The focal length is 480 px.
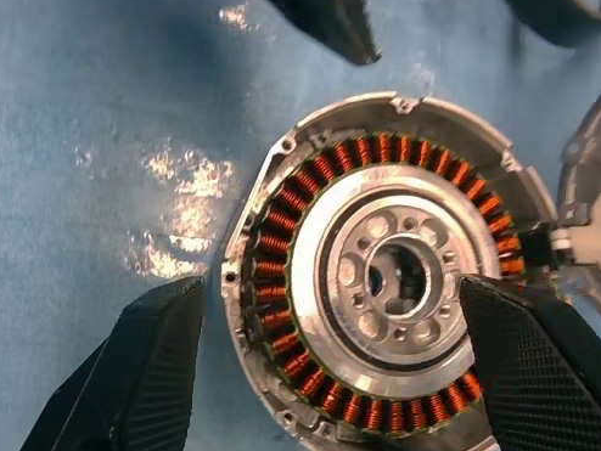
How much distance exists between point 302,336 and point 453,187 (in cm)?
5.7

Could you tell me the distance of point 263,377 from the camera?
0.11m

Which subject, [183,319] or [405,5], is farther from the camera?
[405,5]

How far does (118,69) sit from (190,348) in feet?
0.28

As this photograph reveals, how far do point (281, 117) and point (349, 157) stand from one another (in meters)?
0.03

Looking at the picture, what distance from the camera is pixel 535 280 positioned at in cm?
13.7

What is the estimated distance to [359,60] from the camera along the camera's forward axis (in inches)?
3.81

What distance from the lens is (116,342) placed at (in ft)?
0.24

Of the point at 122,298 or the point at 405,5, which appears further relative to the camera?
the point at 405,5

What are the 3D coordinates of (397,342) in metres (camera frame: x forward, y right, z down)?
(0.121, 0.024, 0.029)

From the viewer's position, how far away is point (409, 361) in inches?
4.74

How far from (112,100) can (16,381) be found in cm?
8.0

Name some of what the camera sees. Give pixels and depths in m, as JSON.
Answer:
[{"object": "case", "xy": [382, 281], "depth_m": 0.123}]

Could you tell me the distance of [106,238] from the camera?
130 millimetres

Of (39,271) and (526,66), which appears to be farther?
(526,66)

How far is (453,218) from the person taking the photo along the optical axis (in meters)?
0.13

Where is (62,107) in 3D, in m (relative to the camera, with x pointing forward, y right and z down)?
(0.131, -0.066, -0.033)

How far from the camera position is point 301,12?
0.09m
